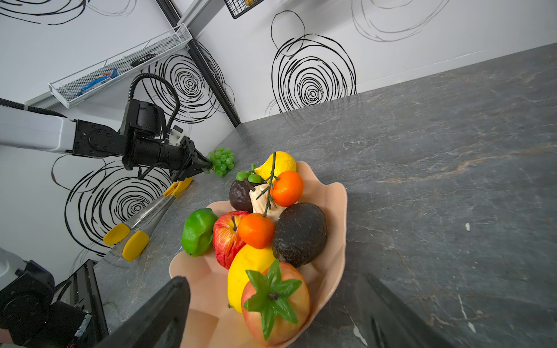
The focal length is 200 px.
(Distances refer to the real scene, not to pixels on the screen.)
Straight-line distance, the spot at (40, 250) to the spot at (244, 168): 0.608m.
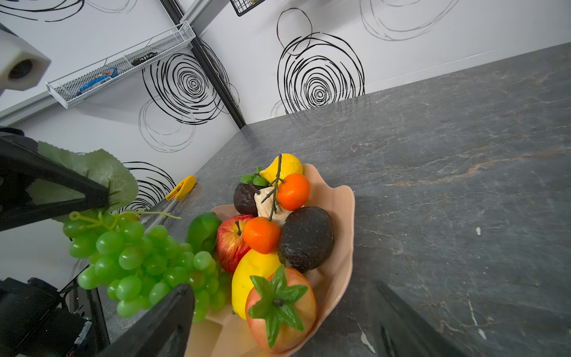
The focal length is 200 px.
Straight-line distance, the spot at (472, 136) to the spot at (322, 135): 0.274m.
